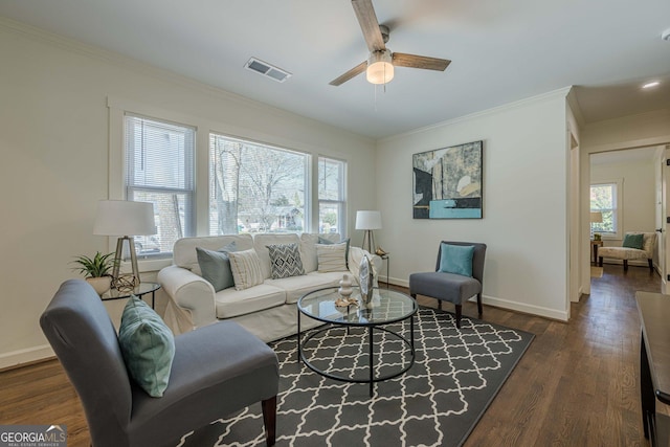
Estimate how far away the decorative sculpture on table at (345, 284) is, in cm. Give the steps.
Endpoints: (346, 273), (345, 297)
Actual span ≈ 20.1 cm
Span in the image = √((346 - 345)² + (297 - 273)²) = 24 px
Focal length ≈ 280 px
Depth = focal length · actual span / span in the image = 280 · 20.1 / 24 = 234.5 cm
